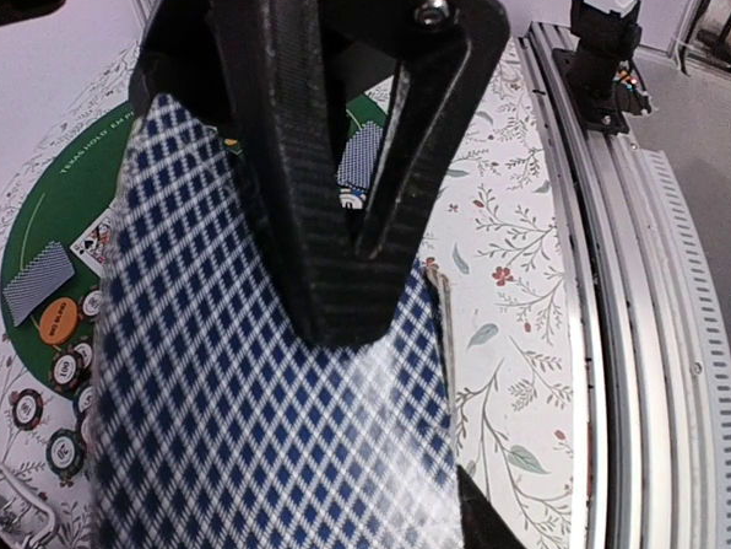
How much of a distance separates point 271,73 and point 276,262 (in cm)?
2.8

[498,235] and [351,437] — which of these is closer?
[351,437]

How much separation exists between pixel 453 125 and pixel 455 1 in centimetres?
2.5

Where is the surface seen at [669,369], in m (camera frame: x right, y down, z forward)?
(0.252, 0.078, 0.279)

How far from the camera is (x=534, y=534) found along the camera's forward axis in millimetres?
227

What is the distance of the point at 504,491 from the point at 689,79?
73.5 cm

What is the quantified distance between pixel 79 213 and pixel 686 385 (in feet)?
2.048

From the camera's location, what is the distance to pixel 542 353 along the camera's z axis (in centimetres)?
29.7

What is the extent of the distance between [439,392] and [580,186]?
41.9 centimetres

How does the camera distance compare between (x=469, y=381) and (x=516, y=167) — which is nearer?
(x=469, y=381)

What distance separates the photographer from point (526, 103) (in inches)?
18.24

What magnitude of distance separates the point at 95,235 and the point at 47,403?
18.1cm

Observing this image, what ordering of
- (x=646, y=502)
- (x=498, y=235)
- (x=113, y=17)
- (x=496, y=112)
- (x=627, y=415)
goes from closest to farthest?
1. (x=646, y=502)
2. (x=627, y=415)
3. (x=498, y=235)
4. (x=496, y=112)
5. (x=113, y=17)

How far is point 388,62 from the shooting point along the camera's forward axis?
105 millimetres

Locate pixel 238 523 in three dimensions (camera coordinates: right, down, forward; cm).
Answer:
(-1.6, 3.3, 4.6)

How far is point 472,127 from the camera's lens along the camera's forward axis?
438 millimetres

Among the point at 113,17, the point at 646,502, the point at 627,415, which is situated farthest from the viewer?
the point at 113,17

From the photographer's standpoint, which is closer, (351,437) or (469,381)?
(351,437)

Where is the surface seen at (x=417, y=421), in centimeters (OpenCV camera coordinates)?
(0.9, 2.5, 6.8)

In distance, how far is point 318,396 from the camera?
0.203 feet

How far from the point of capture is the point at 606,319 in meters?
0.324

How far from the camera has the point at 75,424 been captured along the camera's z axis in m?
0.269

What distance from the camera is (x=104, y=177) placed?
421mm
